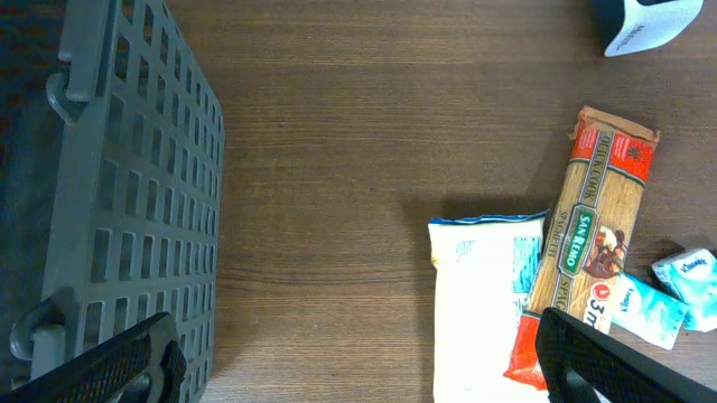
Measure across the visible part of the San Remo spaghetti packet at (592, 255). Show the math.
Physical size ≈ 7.9 cm
Edges: (545, 242), (622, 264)
Apparent size = √((622 - 545)² + (264 - 242)²) = 80 px
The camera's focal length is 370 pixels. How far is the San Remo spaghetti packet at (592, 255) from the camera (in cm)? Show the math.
Distance from the camera = focal length · physical size / apparent size = 370 · 7.9 / 80 = 36.5 cm
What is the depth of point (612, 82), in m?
0.453
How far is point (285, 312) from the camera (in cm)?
40.7
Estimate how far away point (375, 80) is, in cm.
45.5
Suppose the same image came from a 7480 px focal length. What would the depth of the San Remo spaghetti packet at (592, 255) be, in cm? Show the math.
Distance from the camera = focal length · physical size / apparent size = 7480 · 7.9 / 80 = 738.6 cm
